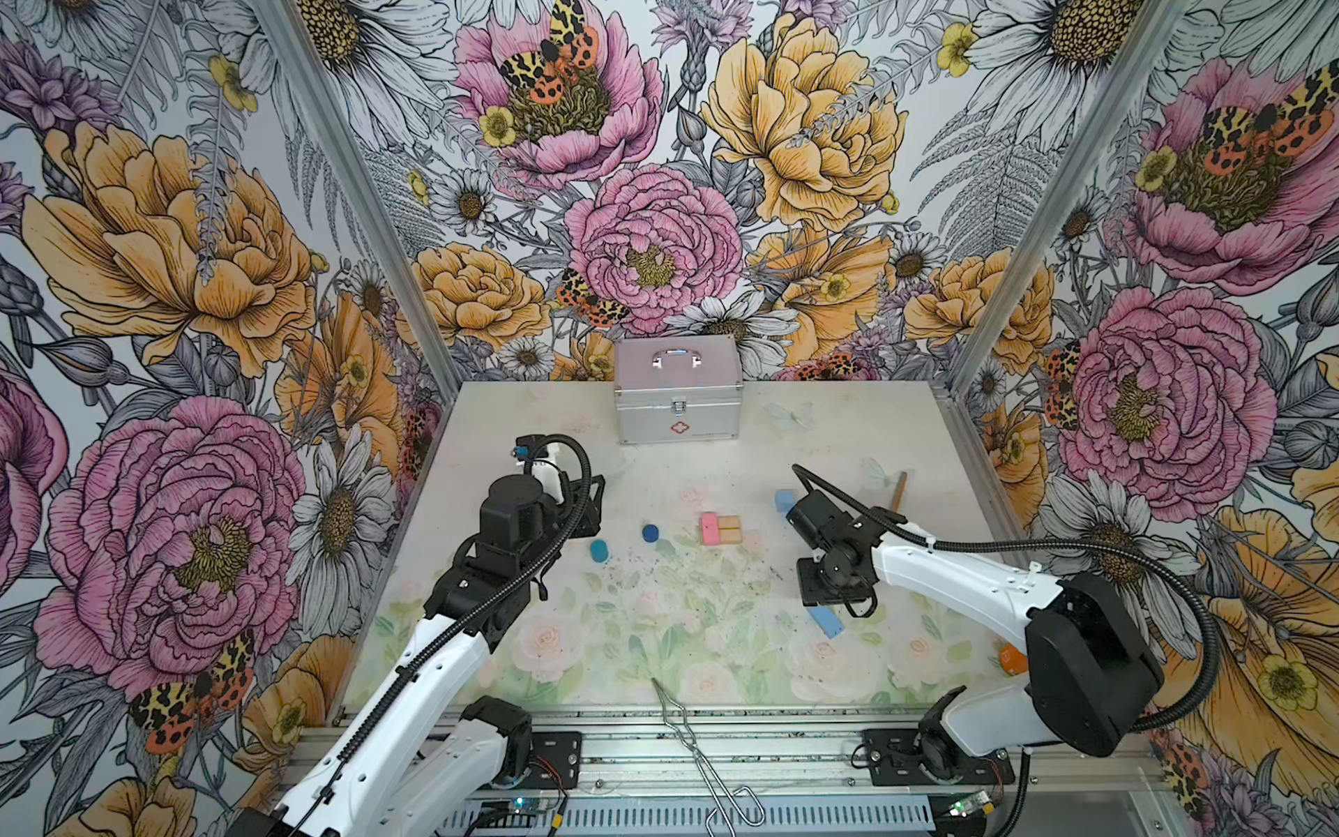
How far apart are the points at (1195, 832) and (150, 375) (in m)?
1.39
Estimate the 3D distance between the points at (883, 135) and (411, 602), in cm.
110.6
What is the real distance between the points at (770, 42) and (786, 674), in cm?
95.2
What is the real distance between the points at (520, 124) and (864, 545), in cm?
80.9
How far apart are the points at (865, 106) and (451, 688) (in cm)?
96.7
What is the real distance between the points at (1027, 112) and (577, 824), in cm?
124.7
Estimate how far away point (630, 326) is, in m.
1.14
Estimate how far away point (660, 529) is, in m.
0.98
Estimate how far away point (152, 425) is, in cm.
55.4
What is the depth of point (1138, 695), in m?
0.45
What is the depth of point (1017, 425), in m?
1.08
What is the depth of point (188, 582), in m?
0.59
